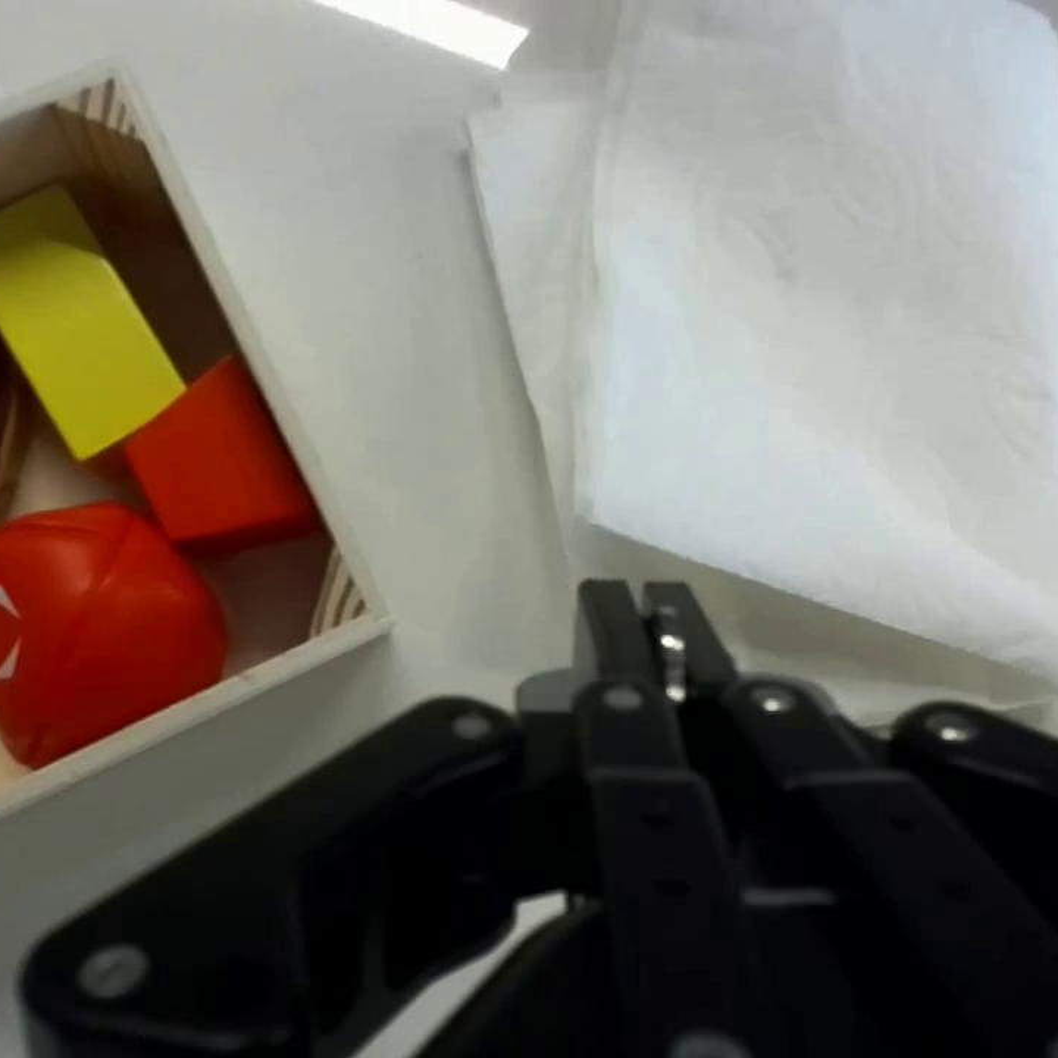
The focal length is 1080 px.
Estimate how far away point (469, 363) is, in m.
0.282
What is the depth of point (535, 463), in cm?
28.1
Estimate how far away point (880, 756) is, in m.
0.122
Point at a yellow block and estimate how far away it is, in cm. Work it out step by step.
Location: (52, 291)
Edge pixels: (3, 211), (135, 430)
Span in the image = √((135 − 3)² + (430 − 211)²) = 256 px
Real span ≈ 5.9 cm
Depth = focal length × real span / span in the image = 1080 × 5.9 / 256 = 24.9 cm
